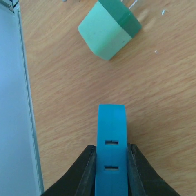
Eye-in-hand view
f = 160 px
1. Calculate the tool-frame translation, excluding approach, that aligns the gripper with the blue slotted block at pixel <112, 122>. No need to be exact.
0.00 m right, 0.02 m up
